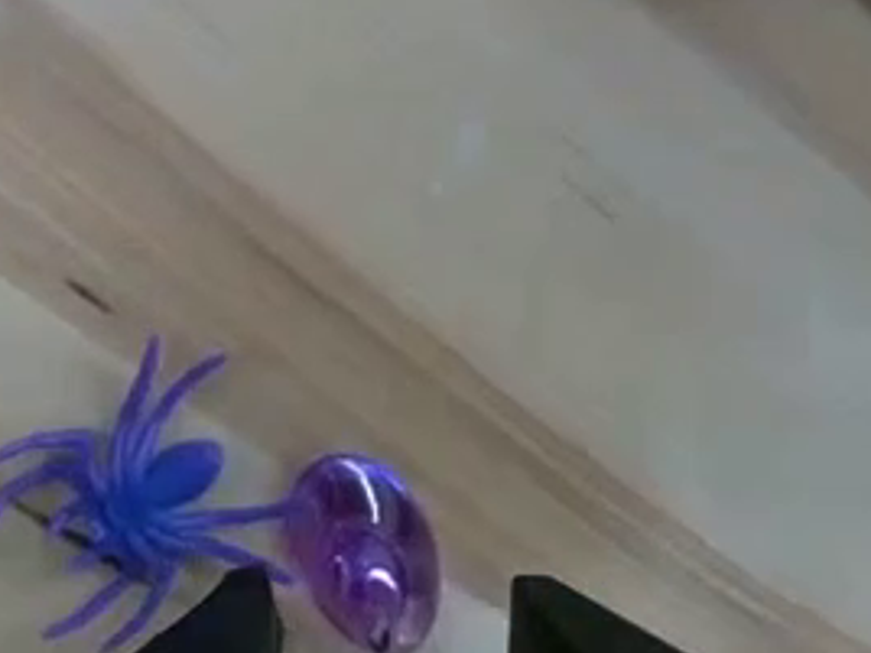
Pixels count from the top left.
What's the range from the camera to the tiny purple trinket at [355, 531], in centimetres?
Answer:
11 centimetres
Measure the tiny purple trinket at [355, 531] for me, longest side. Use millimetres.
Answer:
23 millimetres
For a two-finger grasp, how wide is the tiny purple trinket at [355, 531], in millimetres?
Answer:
14 millimetres
